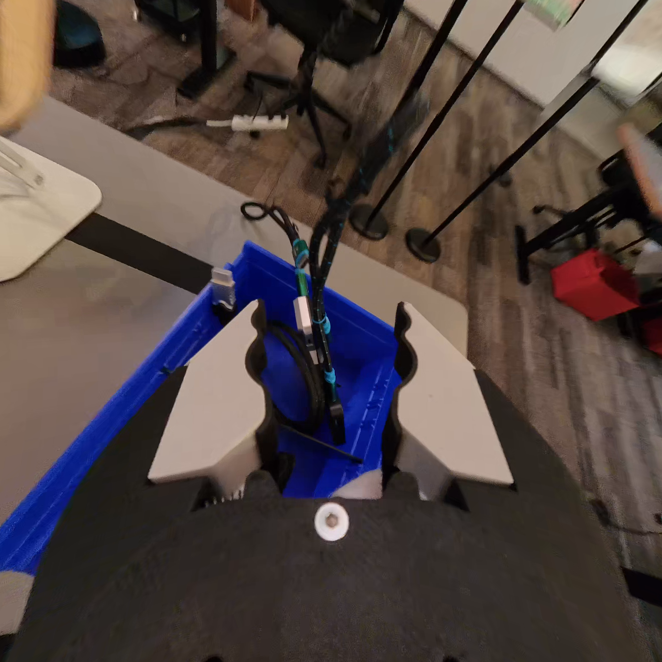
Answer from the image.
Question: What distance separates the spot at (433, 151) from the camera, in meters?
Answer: 2.154

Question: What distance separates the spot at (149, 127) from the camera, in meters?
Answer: 1.294

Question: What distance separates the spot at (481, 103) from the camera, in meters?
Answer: 2.856

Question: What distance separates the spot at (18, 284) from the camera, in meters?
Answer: 0.285

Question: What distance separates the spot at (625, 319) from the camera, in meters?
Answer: 2.224

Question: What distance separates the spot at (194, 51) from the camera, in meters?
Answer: 1.592

